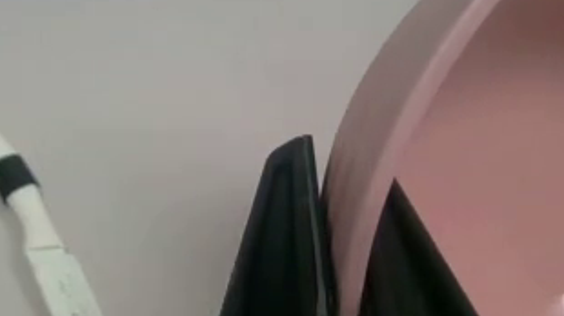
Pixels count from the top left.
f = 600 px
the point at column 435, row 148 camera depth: 14.2 cm
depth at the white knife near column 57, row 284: 33.1 cm
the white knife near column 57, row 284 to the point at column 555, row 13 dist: 29.3 cm
